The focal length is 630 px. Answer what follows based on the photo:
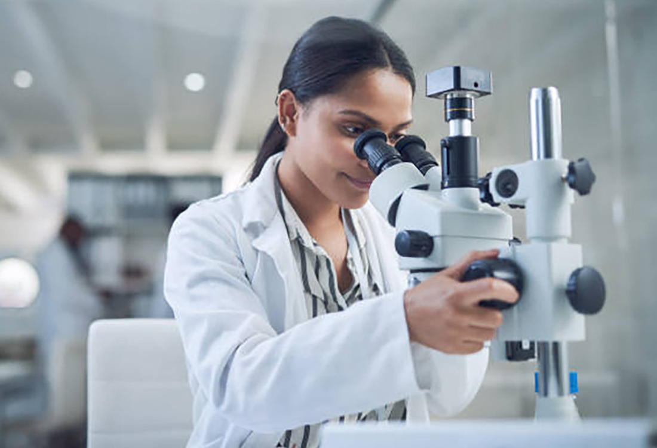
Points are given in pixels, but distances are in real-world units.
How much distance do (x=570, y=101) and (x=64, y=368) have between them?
2.60m

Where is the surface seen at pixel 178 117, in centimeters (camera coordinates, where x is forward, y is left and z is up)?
(380, 90, 64)

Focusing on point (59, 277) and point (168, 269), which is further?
point (59, 277)

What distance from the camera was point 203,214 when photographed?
1.10 meters

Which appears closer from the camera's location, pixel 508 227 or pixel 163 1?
pixel 508 227

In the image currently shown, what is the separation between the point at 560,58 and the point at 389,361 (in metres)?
2.96

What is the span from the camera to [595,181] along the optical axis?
0.65m

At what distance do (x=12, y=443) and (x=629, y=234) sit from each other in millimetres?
3034

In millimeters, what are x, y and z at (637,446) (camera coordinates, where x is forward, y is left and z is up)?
(414, -203, -146)

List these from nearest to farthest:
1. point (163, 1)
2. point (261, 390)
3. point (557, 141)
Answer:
point (557, 141) < point (261, 390) < point (163, 1)

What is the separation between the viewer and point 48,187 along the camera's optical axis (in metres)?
3.26

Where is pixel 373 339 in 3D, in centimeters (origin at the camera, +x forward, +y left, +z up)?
(70, -5, -13)

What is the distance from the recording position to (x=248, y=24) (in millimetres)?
3623

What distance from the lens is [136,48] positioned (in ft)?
11.6

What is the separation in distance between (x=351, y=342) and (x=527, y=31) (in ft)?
9.74

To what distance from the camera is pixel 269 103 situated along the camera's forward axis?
5.44ft

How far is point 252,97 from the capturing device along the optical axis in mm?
3459

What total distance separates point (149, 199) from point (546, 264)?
10.7ft

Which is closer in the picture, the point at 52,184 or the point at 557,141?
the point at 557,141

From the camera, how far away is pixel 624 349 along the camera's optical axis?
318 centimetres

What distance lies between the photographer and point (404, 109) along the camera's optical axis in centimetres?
104

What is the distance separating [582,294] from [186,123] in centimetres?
351

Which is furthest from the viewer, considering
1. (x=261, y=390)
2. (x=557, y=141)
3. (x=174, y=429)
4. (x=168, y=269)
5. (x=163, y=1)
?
(x=163, y=1)
